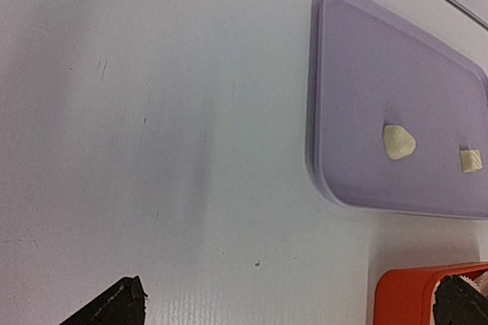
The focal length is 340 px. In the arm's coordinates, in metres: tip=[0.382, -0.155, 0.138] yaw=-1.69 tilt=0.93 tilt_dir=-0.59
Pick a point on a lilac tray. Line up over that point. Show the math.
Lilac tray: at (383, 71)
Going straight down, the gripper lands at: (183, 271)
Error right in the image ≈ 0.181 m
Error up in the image ≈ 0.188 m
Image right, in the arm's axes = (cos(yaw), sin(yaw)) = (cos(-1.69), sin(-1.69)) = (-0.119, -0.993)
Image up, in the arm's axes = (-sin(yaw), cos(yaw)) = (0.993, -0.119)
Move = error right × image right + error up × image up = 0.181 × (-0.119, -0.993) + 0.188 × (0.993, -0.119) = (0.165, -0.202) m
Target = tip + move = (0.382, -0.155) + (0.165, -0.202) = (0.547, -0.357) m
Distance to move = √(0.165² + (-0.202)²) = 0.261 m
Lined up before moving (within 0.02 m)? 0.261 ≥ 0.02, so no
